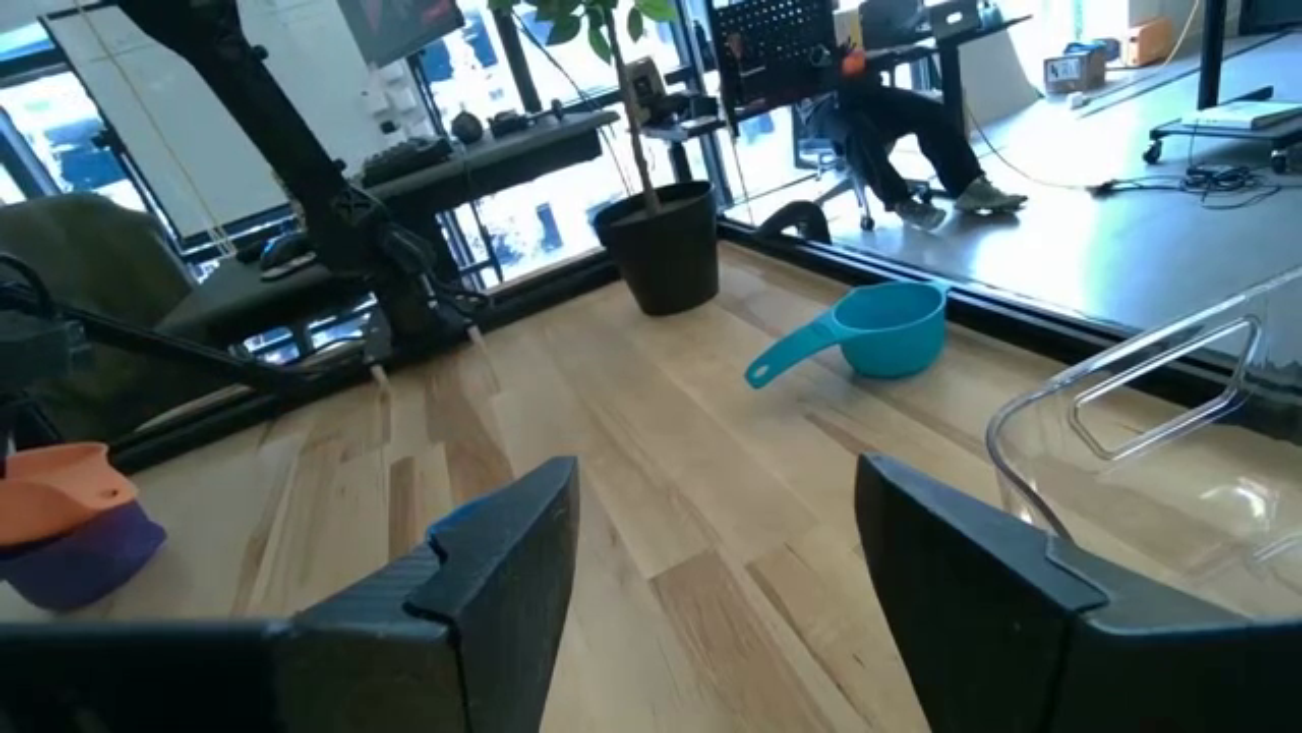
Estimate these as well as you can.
Looking at the picture, what's the actual width of the plant pot at x=662, y=245? 0.099 m
